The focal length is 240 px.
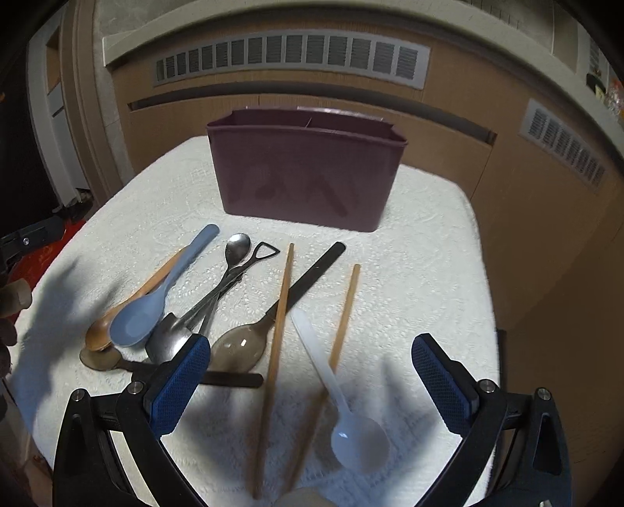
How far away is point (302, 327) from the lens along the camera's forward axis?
17.7 centimetres

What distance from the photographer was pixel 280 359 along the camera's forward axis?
16.0cm

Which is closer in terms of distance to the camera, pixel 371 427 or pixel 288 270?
pixel 371 427

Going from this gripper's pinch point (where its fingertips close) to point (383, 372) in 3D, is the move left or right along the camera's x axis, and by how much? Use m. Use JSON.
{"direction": "right", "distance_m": 0.052}

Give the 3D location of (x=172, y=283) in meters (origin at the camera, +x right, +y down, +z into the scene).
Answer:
(-0.126, 0.017, 0.193)

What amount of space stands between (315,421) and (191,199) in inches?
11.25

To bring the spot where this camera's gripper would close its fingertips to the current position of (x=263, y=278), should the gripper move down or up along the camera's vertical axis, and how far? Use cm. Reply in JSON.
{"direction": "up", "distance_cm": 2.4}

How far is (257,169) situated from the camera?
21.2 cm

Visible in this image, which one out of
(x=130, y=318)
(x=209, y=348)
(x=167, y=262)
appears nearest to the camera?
(x=209, y=348)

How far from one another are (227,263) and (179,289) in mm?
51

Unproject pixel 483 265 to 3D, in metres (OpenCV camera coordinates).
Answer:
(0.208, 0.001, 0.235)

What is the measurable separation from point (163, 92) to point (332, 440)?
2.272 ft

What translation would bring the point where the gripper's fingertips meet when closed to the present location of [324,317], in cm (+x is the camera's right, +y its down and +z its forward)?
(1.0, 0.5, 5.6)

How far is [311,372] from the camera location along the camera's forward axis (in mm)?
155

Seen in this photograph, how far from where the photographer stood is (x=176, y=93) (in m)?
0.392

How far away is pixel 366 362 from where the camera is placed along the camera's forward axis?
0.161 metres

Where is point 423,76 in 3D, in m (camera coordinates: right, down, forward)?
(0.181, -0.301, 0.263)

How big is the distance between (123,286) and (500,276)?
29.28 inches

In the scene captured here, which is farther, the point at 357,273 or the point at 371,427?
the point at 357,273

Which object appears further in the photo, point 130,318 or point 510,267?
point 510,267

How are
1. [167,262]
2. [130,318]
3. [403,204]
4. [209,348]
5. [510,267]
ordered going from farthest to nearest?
[510,267] → [403,204] → [167,262] → [130,318] → [209,348]

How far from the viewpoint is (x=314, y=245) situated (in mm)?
236

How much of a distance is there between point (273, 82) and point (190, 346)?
1.486 feet

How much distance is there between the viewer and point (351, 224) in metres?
0.248

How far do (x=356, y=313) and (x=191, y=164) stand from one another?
35.6 cm

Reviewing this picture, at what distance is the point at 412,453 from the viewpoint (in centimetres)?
11.5

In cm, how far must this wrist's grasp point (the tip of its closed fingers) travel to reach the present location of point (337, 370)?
5.0
